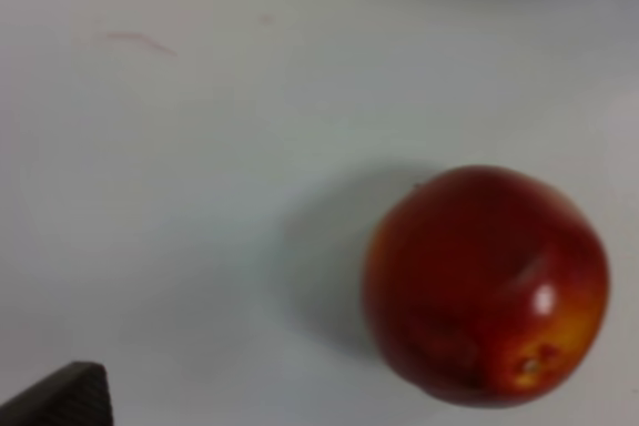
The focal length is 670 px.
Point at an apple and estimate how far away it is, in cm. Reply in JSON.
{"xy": [486, 273], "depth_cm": 16.0}
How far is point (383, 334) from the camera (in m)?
0.177
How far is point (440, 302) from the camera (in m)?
0.163
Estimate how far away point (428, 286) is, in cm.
16.4
